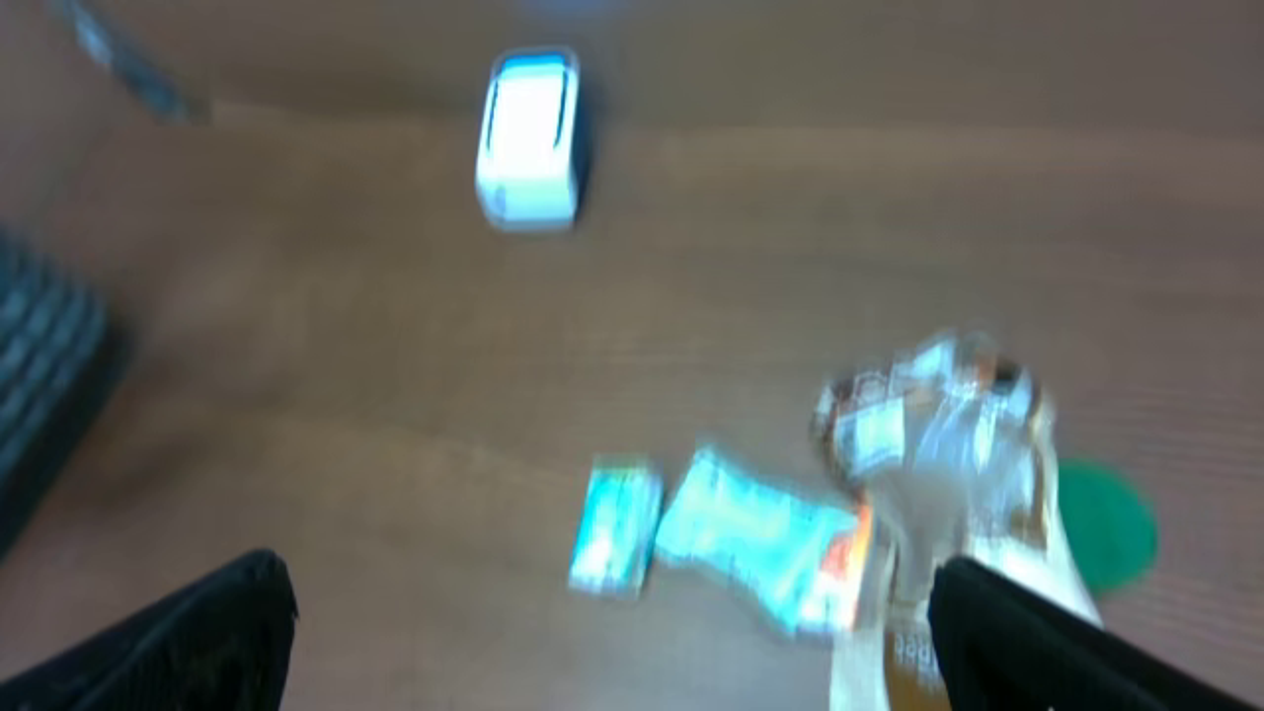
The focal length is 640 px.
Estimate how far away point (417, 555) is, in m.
0.484
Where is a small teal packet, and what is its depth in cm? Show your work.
Pixel: (625, 482)
Edge pixels: (583, 519), (652, 535)
Apparent span = sqrt((652 - 583)^2 + (535 - 519)^2) = 71 px
Actual span: about 4.9 cm
Depth = focal length * actual span / apparent span = 640 * 4.9 / 71 = 44.2 cm
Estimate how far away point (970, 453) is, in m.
0.350
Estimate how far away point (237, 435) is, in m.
0.575
